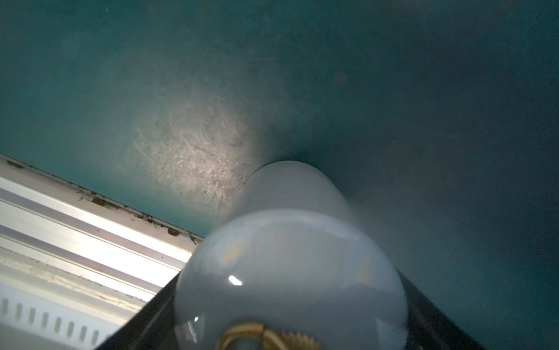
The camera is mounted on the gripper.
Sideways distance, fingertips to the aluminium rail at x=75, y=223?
Roughly 15.9 centimetres left for the aluminium rail at x=75, y=223.

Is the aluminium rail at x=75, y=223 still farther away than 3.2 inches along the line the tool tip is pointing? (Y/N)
N.

